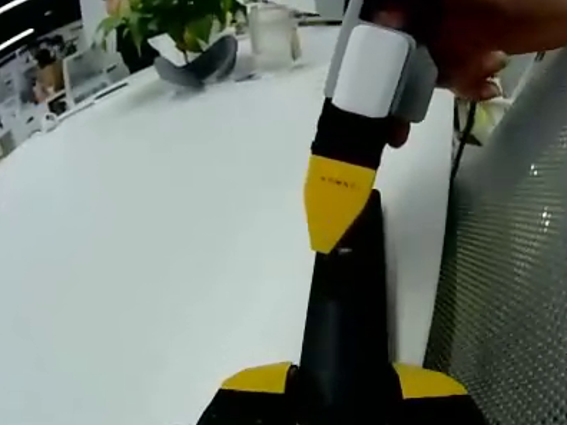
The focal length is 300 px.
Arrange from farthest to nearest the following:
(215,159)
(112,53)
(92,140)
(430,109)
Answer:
(112,53) → (92,140) → (430,109) → (215,159)

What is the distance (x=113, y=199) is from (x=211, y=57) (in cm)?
40.8

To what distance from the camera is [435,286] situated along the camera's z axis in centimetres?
15.0

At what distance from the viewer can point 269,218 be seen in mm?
217

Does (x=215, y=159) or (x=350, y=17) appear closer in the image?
(x=350, y=17)

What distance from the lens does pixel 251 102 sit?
1.391ft

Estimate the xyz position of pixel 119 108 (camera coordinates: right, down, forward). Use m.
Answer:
(-0.381, -0.228, 0.585)

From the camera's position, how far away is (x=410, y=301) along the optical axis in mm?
147

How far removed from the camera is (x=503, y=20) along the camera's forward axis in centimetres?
9.6

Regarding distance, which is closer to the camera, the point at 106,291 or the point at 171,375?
the point at 171,375

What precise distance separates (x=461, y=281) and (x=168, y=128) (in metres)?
0.403

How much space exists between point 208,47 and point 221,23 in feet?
0.195

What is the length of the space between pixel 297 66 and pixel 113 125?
1.255ft

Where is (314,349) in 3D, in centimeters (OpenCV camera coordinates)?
(1.1, 5.6, 11.4)

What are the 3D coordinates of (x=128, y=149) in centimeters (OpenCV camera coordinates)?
(-21.7, -8.3, 37.1)

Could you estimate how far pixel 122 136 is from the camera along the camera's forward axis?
0.422m

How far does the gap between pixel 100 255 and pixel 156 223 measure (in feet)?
0.184

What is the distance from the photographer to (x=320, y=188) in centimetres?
12.4

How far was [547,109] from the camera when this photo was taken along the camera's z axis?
0.375ft

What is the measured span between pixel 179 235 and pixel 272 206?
0.242 ft

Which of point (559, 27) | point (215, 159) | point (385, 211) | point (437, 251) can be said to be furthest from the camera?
point (215, 159)

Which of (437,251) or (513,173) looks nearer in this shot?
(513,173)

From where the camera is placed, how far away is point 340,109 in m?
0.106
